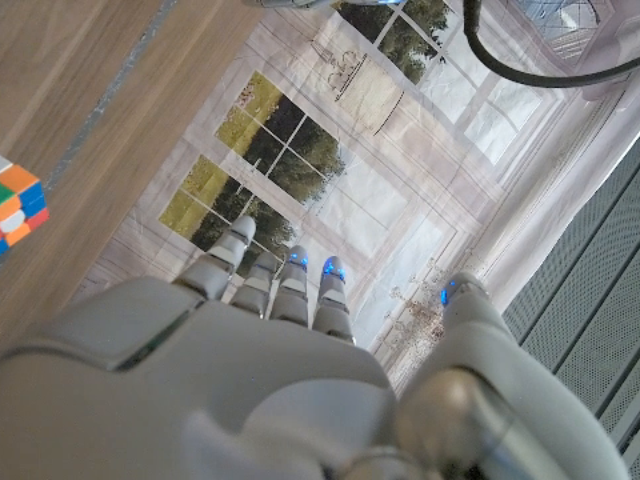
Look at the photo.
Between the spot at 239,18 and the spot at 330,100, which is nearer the lens?
1) the spot at 239,18
2) the spot at 330,100
1

The spot at 427,216: less than 400 mm from camera?
1) Yes
2) No
2

Find the distance between the spot at 620,167 and the camera.
1) 1525 mm
2) 756 mm
1

Please report the distance between the lens and the spot at 542,287.
1) 1494 mm
2) 825 mm
3) 2706 mm
4) 4902 mm
1

what's the real distance the spot at 620,167 to the spot at 542,287
1) 711 mm
2) 188 mm
3) 1381 mm
4) 366 mm
1

Can you measure the spot at 571,374 to the spot at 330,100?
1) 1407 mm
2) 2867 mm
1

If you measured straight from the spot at 427,216 to the spot at 239,18 with a ruler, what would you get?
1) 1023 mm
2) 263 mm
3) 518 mm
3

In this picture, how far from the camera is the spot at 571,374?
1) 1198 mm
2) 2115 mm
1

